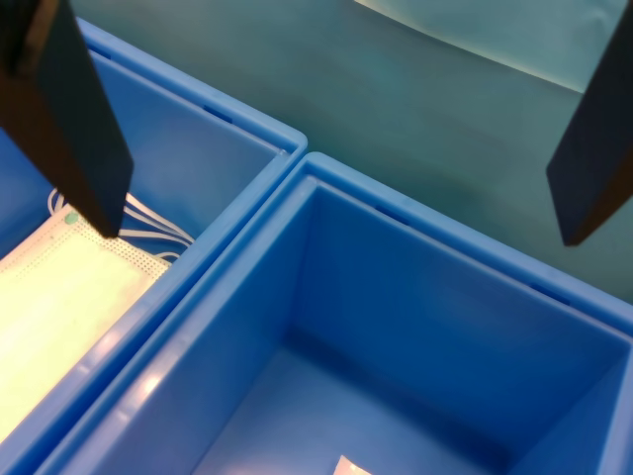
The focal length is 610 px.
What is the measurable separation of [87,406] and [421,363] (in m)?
0.17

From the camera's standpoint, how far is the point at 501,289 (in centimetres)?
24.2

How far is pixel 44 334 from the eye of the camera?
31.5cm

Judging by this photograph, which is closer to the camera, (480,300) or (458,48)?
(480,300)

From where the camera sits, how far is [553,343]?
0.811 feet

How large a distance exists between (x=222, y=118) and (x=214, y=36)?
0.641ft

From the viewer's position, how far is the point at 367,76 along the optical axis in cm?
41.4

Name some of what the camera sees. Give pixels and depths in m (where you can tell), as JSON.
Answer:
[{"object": "cotton packet", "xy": [351, 468]}, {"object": "blue bin", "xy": [416, 297], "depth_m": 0.272}]

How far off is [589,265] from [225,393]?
0.960 ft

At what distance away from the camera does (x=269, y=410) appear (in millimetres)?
318

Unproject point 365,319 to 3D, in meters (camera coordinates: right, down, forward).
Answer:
(0.023, 0.042, 0.305)

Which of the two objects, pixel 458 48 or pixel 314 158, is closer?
pixel 314 158

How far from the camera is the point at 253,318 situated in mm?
266

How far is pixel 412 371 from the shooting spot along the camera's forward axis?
1.024ft

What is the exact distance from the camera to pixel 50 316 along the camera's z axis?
32.2cm

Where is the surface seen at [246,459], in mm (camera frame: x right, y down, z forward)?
(-35, 109, 300)

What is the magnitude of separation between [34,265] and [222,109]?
149mm

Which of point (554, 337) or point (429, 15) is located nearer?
point (554, 337)
